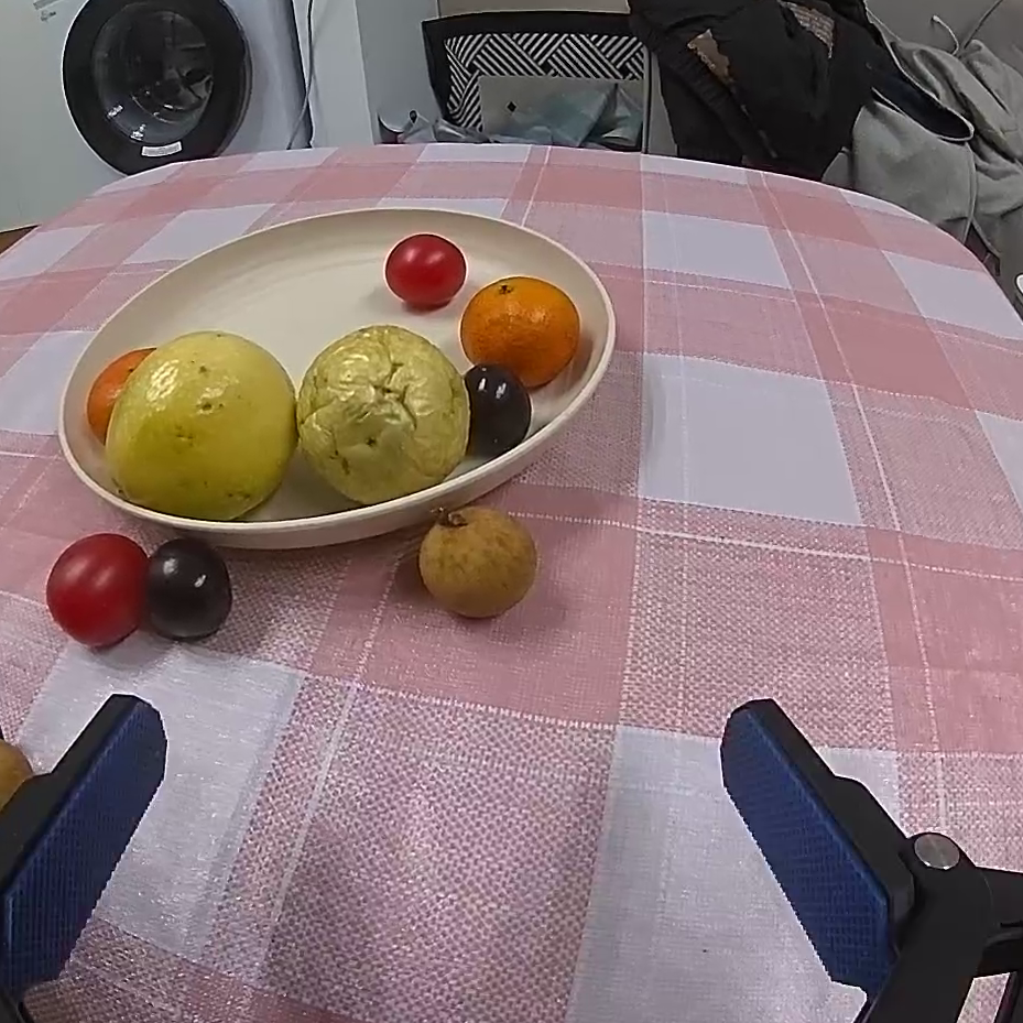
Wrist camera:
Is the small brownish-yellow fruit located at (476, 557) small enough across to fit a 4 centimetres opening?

yes

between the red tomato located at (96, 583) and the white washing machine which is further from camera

the white washing machine

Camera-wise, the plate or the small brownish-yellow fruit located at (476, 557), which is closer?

the small brownish-yellow fruit

